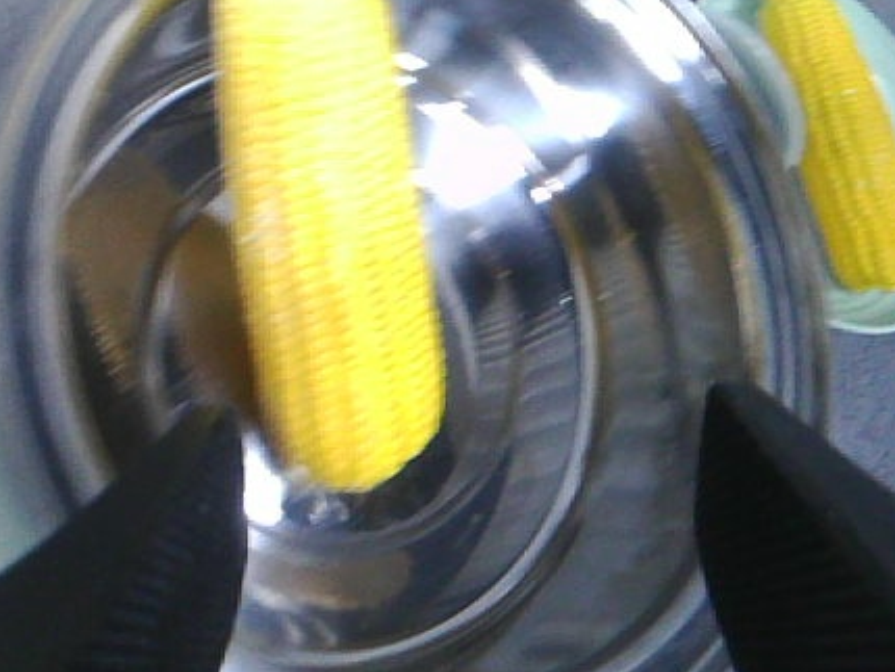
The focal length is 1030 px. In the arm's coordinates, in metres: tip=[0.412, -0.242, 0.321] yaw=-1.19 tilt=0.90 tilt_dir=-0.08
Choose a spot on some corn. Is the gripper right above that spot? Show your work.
Corn: at (873, 217)
Where the gripper would land: (53, 573)
Error right in the image ~ 0.330 m
Error up in the image ~ 0.166 m
Image right, in the arm's axes = (cos(yaw), sin(yaw)) = (cos(-1.19), sin(-1.19)) = (0.372, -0.928)
Image up, in the arm's axes = (-sin(yaw), cos(yaw)) = (0.928, 0.372)
Move = error right * image right + error up * image up = 0.330 * (0.372, -0.928) + 0.166 * (0.928, 0.372) = (0.277, -0.244) m
Goal = tip + move = (0.412, -0.242) + (0.277, -0.244) = (0.689, -0.486) m
Distance to move = sqrt(0.277**2 + (-0.244)**2) = 0.369 m
Lined up (within 0.02 m)? 0.369 >= 0.02, so no
